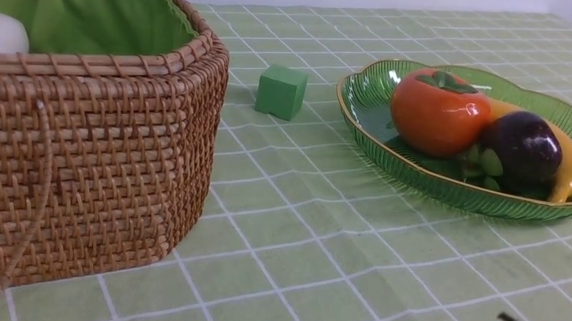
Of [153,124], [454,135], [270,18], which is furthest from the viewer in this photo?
[270,18]

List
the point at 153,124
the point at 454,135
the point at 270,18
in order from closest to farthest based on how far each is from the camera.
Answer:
the point at 153,124, the point at 454,135, the point at 270,18

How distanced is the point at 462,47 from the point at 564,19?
28.1cm

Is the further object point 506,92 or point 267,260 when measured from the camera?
point 506,92

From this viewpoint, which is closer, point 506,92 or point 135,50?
point 135,50

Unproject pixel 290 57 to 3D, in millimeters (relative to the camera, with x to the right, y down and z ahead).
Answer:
(4, -106, 695)

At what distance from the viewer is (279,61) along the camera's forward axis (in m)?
0.68

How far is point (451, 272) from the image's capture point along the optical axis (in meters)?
0.43

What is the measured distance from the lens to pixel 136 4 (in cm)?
43.2

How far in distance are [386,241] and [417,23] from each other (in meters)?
0.49

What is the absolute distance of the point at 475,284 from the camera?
418mm

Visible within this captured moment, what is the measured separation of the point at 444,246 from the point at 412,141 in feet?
0.41

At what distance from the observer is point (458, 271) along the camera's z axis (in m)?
0.43

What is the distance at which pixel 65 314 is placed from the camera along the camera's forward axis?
1.122ft

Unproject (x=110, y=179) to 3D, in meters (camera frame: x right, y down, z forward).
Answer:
(-0.089, 0.009, 0.334)

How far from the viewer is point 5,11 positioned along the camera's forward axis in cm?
42.2

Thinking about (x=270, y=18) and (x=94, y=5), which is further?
(x=270, y=18)

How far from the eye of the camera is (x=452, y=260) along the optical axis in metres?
0.44

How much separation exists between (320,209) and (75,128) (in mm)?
199

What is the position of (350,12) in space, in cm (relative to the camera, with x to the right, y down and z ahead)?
(8.1, -18.7, 86.1)

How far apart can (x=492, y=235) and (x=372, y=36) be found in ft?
1.27

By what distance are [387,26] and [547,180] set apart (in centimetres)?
39.1

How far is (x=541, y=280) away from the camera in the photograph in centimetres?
43.3
